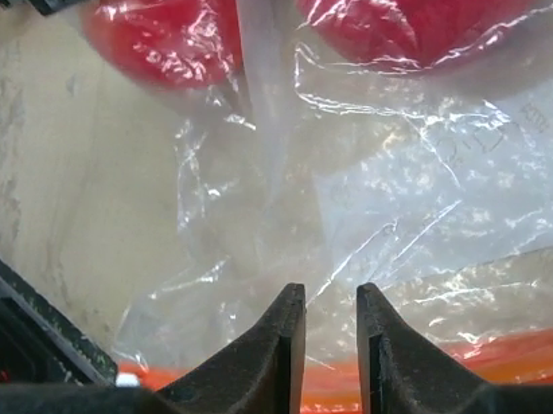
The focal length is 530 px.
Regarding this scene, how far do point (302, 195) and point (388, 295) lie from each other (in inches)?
2.50

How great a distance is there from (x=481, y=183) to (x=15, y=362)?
44.7 cm

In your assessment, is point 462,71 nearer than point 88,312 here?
Yes

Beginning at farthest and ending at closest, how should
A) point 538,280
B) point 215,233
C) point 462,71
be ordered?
1. point 215,233
2. point 462,71
3. point 538,280

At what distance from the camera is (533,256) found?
16.5 centimetres

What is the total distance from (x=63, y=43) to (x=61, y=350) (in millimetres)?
246

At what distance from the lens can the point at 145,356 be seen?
346mm

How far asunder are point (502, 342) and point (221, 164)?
17.3 centimetres

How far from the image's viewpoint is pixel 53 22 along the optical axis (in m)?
0.46

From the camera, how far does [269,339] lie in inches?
3.91

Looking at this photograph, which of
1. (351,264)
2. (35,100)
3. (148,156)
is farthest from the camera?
(35,100)

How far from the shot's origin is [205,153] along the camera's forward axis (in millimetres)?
299

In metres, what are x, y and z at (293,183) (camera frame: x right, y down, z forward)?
(0.009, -0.011, 0.248)

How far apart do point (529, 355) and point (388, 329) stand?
0.09m

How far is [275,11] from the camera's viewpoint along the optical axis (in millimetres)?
249

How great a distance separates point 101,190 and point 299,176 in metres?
0.20

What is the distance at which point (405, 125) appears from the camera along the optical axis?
203 millimetres

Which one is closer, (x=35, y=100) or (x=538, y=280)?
(x=538, y=280)

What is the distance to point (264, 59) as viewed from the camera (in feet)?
0.84

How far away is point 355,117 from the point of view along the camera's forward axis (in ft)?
0.73

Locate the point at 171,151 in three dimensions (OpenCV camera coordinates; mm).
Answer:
(-61, -33, 324)

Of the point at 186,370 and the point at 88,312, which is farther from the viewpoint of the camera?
the point at 88,312

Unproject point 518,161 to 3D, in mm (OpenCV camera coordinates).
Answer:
(81, -15, 169)
